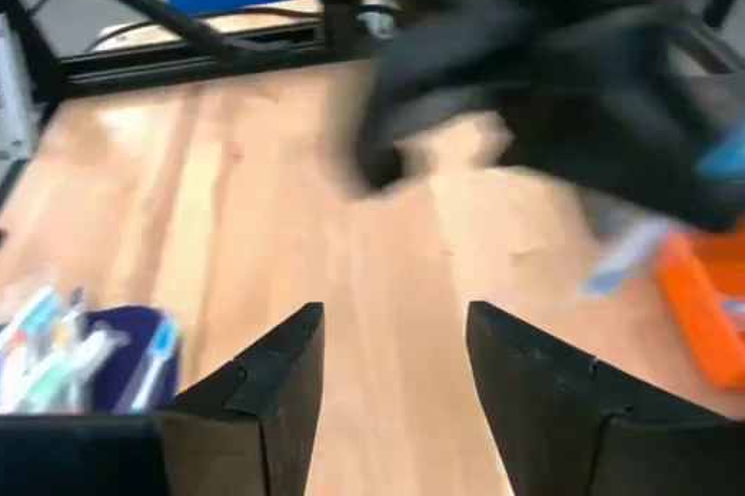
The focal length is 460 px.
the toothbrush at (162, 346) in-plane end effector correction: 142 mm to the left, 127 mm down
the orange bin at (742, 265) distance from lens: 320 mm
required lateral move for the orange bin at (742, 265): Right
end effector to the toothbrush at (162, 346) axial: 180 mm
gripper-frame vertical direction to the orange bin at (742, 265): Down
